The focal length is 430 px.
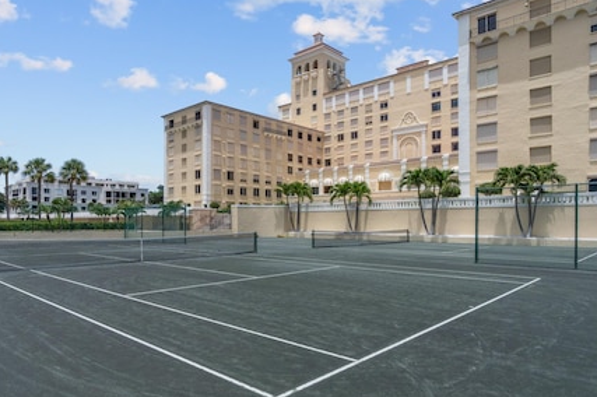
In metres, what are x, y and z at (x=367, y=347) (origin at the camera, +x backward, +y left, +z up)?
(-7.23, -1.10, -2.48)

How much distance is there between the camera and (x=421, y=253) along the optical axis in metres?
27.8

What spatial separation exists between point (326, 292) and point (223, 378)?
23.7 feet

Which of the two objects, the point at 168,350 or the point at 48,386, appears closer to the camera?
the point at 48,386

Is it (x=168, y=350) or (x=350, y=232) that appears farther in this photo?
(x=350, y=232)

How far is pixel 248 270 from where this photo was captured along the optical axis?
1762 centimetres

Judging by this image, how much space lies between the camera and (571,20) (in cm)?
4649

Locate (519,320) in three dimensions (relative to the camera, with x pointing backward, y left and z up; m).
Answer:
(-9.58, -4.53, -2.58)

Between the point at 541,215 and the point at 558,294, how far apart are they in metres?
27.9

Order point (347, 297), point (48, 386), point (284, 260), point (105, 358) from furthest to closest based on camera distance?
point (284, 260) → point (347, 297) → point (105, 358) → point (48, 386)

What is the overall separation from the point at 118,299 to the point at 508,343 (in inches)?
343

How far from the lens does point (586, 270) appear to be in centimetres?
1942

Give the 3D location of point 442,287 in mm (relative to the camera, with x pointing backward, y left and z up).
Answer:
(-14138, -4424, -2827)

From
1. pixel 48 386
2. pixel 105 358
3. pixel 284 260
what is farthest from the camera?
pixel 284 260

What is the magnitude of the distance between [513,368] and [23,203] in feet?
163

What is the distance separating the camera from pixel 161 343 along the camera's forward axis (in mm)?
6965

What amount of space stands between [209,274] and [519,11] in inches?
1834

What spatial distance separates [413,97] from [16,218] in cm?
6872

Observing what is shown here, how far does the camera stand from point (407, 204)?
45629 millimetres

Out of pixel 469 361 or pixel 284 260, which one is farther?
pixel 284 260

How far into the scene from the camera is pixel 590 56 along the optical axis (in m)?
45.0

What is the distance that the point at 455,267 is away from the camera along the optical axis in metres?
20.2

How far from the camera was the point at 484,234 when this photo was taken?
4076cm
